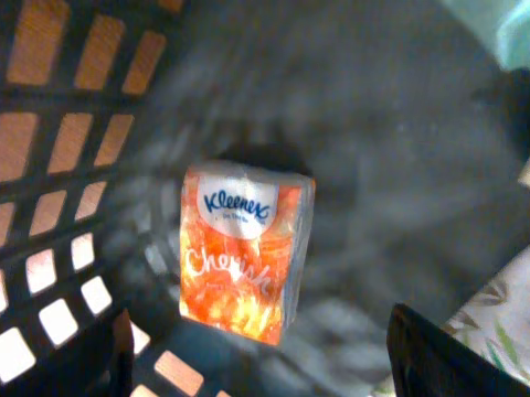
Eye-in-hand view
How far should I advance the hand so its fingertips are level with the teal packet at column 520, row 28 in centimeters? Tell me briefly. Looks like 4 cm.
Report the horizontal and vertical correction that brings the gripper in line with the teal packet at column 520, row 28. In centimeters, please. Tell me briefly. Shift 7 cm right and 7 cm up.
